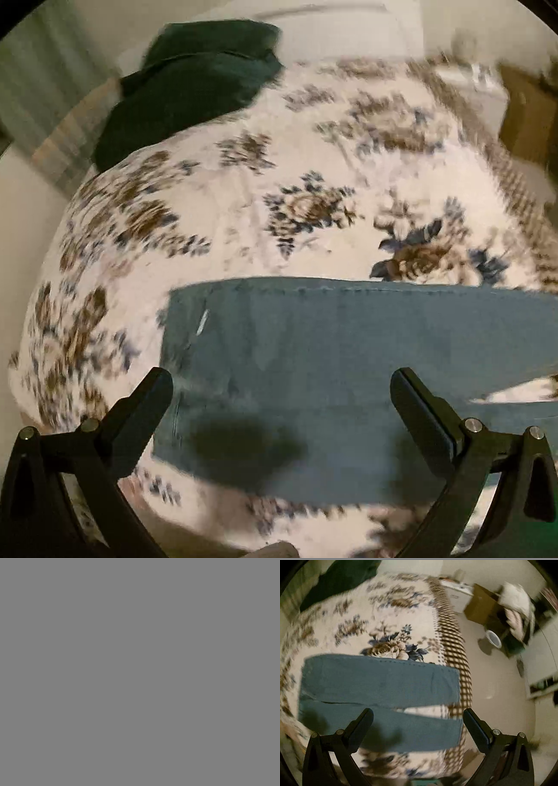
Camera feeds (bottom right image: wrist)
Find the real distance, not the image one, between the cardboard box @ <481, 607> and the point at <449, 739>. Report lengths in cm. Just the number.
149.9
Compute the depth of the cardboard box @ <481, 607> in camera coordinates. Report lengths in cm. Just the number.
98.3
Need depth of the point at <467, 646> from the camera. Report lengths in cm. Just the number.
97.6
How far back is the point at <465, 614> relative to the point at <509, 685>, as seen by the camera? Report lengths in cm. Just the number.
21.9
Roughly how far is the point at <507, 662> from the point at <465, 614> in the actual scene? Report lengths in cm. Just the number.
88.4
